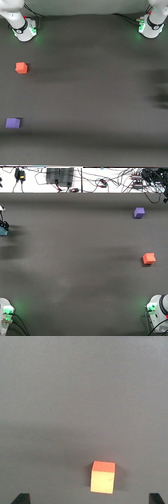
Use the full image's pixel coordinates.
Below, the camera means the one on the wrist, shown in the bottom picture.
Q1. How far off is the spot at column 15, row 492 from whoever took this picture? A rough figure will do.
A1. 64 centimetres

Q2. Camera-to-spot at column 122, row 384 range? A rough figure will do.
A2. 52 centimetres

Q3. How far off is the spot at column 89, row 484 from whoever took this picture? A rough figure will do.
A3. 59 centimetres

